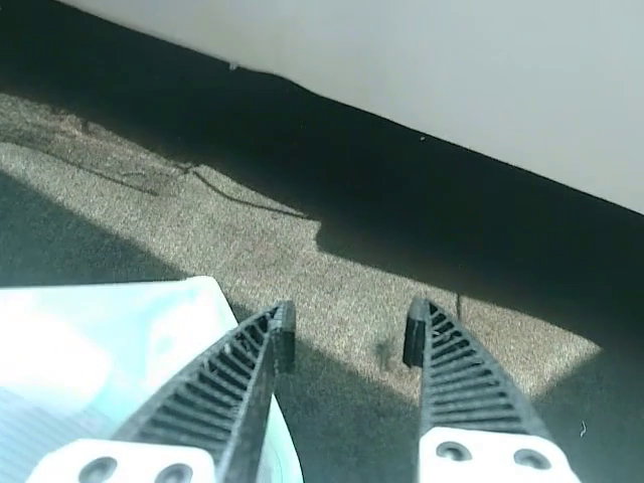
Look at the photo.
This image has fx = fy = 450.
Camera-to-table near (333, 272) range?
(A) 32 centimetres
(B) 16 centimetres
(A)
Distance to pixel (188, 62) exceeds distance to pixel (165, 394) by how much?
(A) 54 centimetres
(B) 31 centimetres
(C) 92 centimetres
(B)
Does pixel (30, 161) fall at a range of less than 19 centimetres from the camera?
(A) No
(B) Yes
(A)
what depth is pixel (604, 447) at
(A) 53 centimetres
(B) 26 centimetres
(B)
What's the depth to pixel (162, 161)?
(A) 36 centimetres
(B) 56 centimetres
(A)
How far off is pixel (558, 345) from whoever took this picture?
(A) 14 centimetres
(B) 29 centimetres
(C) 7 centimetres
(B)
